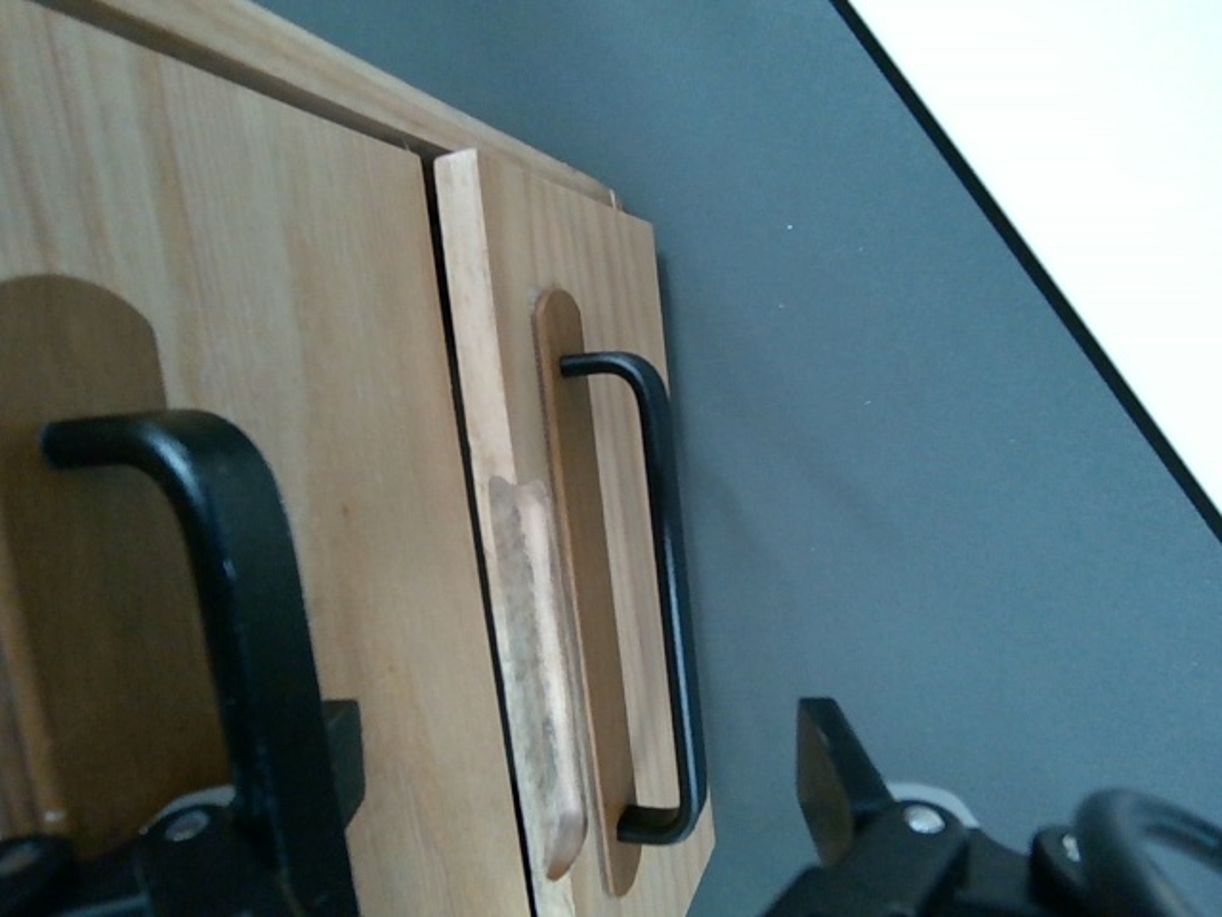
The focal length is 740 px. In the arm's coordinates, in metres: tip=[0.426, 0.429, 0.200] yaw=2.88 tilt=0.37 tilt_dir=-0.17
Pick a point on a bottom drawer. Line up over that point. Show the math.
Bottom drawer: pixel (581, 287)
Going straight down, the gripper lands at: (694, 577)
Gap right in the image ≈ -0.045 m
Gap up in the image ≈ 0.096 m
Image right, in the arm's axes = (cos(yaw), sin(yaw)) = (cos(2.88), sin(2.88)) = (-0.966, 0.259)
Image up, in the arm's axes = (-sin(yaw), cos(yaw)) = (-0.259, -0.966)
Move = gap right * image right + gap up * image up = -0.045 * (-0.966, 0.259) + 0.096 * (-0.259, -0.966) = (0.019, -0.104) m
Target = tip + move = (0.426, 0.429) + (0.019, -0.104) = (0.445, 0.325) m
Length of the move = sqrt(0.019^2 + (-0.104)^2) = 0.106 m
Lined up to begin with (within 0.02 m)? 0.106 >= 0.02, so no
